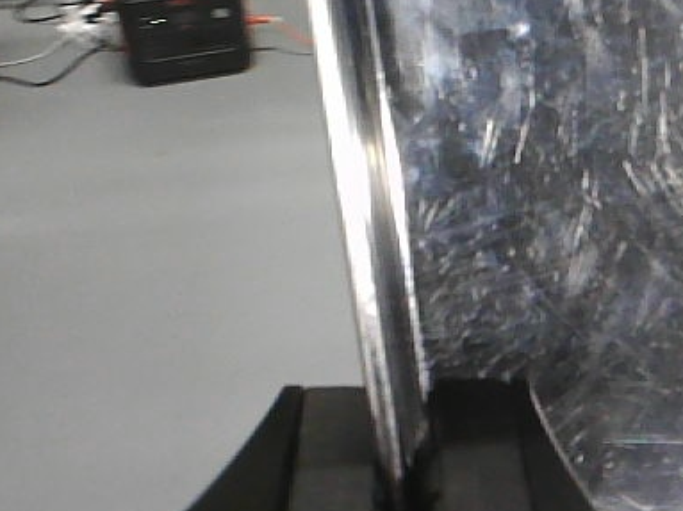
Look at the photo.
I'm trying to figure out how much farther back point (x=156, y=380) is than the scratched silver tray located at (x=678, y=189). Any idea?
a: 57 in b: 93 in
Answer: a: 57 in
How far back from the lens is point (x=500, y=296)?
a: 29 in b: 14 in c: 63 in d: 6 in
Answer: d: 6 in
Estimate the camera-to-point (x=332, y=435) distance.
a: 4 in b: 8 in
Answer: a: 4 in
